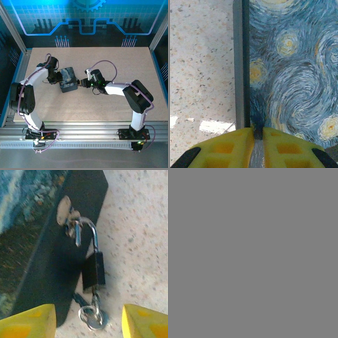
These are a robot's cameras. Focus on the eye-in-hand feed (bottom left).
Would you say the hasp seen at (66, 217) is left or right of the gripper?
To reach the hasp seen at (66, 217), the hand has to go left.
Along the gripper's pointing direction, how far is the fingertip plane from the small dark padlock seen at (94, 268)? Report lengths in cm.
For the fingertips to be even with the small dark padlock seen at (94, 268), the arm must advance 6.1 cm.
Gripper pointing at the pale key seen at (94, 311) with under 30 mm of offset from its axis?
no
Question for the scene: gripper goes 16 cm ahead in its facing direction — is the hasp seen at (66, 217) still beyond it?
no
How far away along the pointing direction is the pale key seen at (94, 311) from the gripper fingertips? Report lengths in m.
The forward distance from the fingertips along the gripper's pointing direction to the pale key seen at (94, 311) is 0.048 m.
